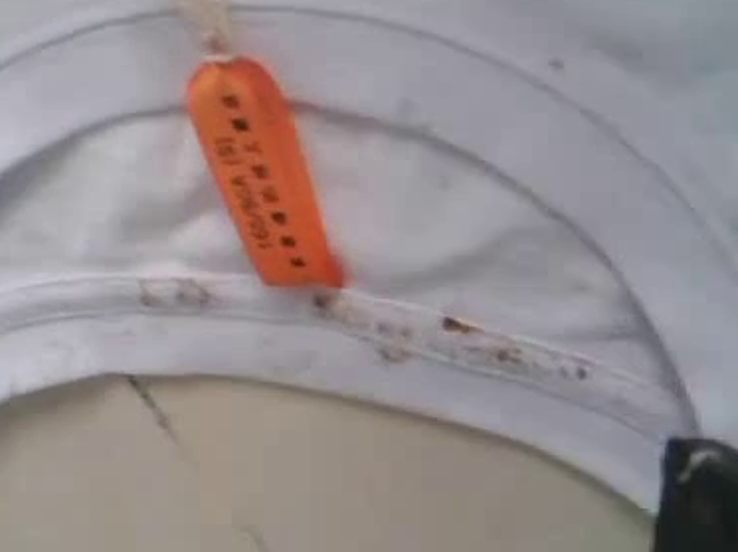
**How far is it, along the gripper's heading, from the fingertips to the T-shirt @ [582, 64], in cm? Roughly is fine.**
7 centimeters

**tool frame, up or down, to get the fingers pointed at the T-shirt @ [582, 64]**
up

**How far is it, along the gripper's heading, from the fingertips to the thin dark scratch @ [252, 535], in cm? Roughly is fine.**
10 centimeters

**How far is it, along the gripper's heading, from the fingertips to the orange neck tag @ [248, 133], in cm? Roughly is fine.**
8 centimeters

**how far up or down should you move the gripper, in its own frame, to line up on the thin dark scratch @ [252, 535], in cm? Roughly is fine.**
down 8 centimeters

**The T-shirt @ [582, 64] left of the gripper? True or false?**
false

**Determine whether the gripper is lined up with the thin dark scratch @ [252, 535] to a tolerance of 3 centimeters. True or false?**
false

